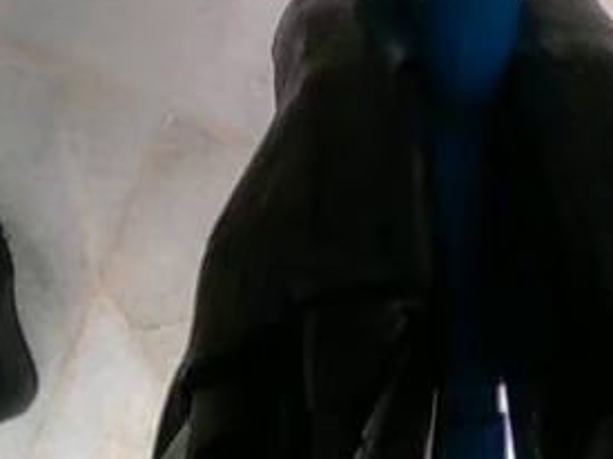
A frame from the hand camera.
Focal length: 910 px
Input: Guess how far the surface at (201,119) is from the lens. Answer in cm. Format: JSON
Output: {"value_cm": 64.6}
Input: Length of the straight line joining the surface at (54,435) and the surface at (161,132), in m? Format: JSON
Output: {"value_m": 0.237}
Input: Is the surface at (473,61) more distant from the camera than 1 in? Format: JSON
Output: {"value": true}
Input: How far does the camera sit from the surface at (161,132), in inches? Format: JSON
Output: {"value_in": 25.6}
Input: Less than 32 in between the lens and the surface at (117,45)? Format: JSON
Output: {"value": true}
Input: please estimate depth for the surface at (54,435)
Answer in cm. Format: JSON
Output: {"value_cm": 69.5}
